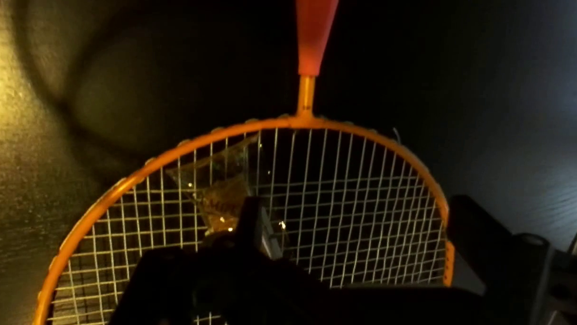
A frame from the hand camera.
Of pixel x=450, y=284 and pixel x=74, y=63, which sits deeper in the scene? Pixel x=450, y=284
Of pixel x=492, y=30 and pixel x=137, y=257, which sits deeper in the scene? Pixel x=492, y=30
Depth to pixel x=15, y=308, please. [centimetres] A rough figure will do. 19 cm
